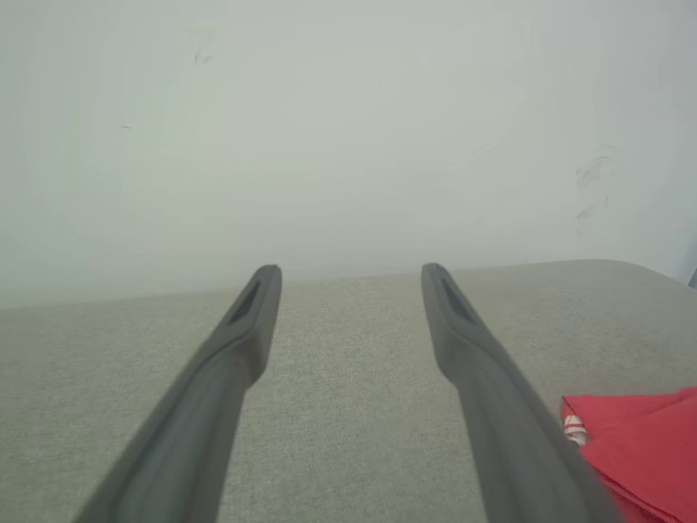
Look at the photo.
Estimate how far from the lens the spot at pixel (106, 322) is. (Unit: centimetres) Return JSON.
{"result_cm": 36.5}
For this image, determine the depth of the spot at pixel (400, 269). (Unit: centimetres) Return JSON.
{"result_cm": 69.1}
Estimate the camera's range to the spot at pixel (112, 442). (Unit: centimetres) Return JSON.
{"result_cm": 23.7}
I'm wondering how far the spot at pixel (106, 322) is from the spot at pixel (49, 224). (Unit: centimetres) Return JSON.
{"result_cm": 27.6}
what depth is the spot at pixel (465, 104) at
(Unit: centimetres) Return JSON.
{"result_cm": 58.2}
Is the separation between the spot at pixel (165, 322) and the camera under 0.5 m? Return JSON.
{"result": true}
